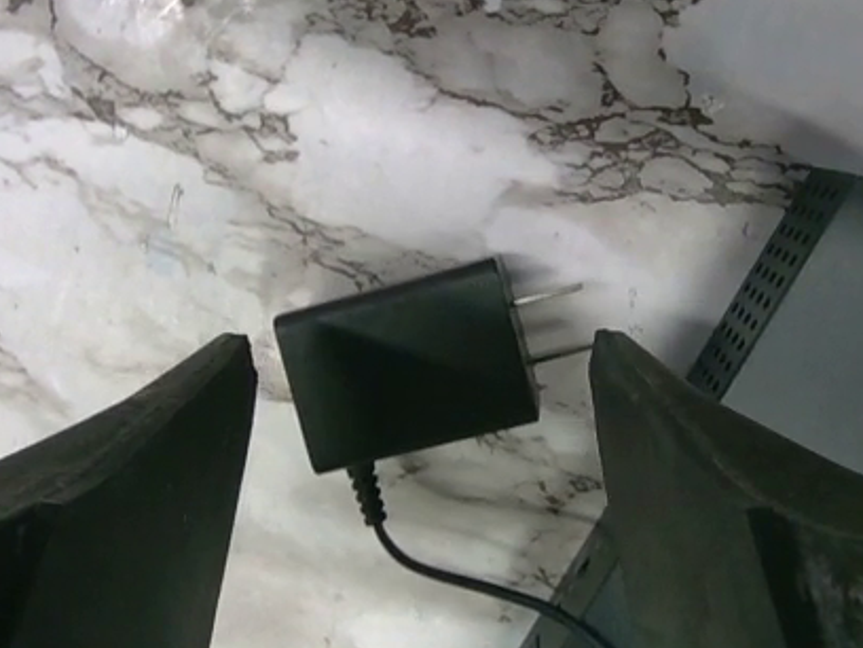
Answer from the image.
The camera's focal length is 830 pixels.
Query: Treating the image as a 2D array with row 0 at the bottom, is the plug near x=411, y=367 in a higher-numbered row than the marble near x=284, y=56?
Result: No.
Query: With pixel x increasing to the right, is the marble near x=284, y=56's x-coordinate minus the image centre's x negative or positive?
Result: Negative.
